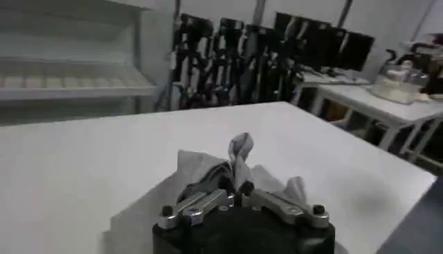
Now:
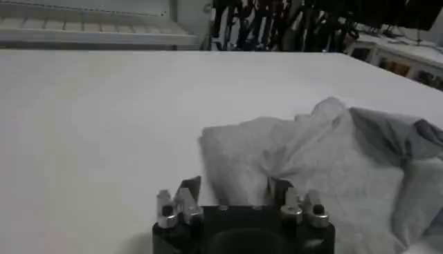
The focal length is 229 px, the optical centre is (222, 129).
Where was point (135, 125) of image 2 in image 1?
[92, 220]
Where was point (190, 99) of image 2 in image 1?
[142, 185]
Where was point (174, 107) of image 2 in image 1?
[127, 195]
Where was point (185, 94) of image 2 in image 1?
[138, 180]
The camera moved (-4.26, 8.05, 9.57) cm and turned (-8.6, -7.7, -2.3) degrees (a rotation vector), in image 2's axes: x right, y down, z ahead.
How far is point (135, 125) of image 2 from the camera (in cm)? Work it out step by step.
Same point in image 1: (92, 220)
Lens distortion: small
Corrected for the turn = (92, 220) rotated by (8.6, 7.7, 2.3) degrees = (132, 174)
Disparity in y = 174 − 125 = 49 px
Pixels from centre = 174 − 129 = 45 px
Depth = (focal length × move down − pixels from centre × move ahead) ÷ disparity = (229 × 8.05 − 45 × 9.57) ÷ 49 = (1843.45 − 430.65) ÷ 49 = 1412.8 ÷ 49 = 28.8 cm
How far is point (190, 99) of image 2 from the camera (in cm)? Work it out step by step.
Same point in image 1: (142, 185)
Lens distortion: small
Corrected for the turn = (142, 185) rotated by (8.6, 7.7, 2.3) degrees = (175, 146)
Disparity in y = 146 − 99 = 47 px
Pixels from centre = 146 − 129 = 17 px
Depth = (focal length × move down − pixels from centre × move ahead) ÷ disparity = (229 × 8.05 − 17 × 9.57) ÷ 47 = (1843.45 − 162.69) ÷ 47 = 1680.76 ÷ 47 = 35.8 cm
